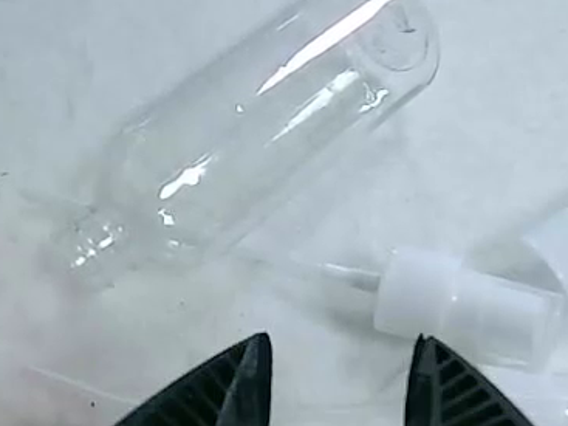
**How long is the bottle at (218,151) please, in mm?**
approximately 141 millimetres

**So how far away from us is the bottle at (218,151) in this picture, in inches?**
approximately 8.4 inches

